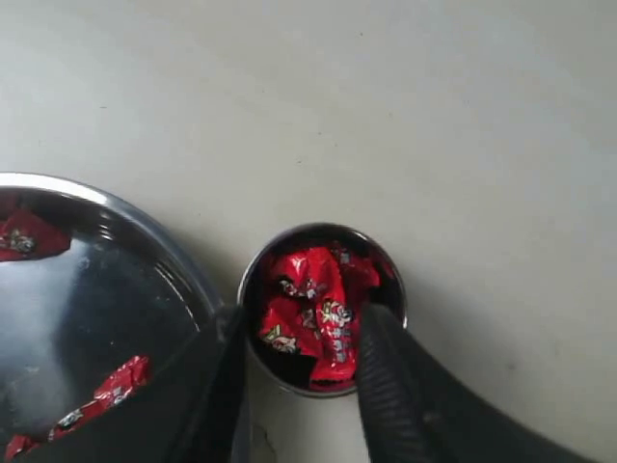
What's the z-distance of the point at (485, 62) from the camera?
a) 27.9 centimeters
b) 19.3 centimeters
a
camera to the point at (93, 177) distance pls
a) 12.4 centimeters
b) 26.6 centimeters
b
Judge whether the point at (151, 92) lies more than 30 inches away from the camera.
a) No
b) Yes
a
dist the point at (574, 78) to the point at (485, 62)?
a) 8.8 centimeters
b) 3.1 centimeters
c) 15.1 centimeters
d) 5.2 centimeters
d
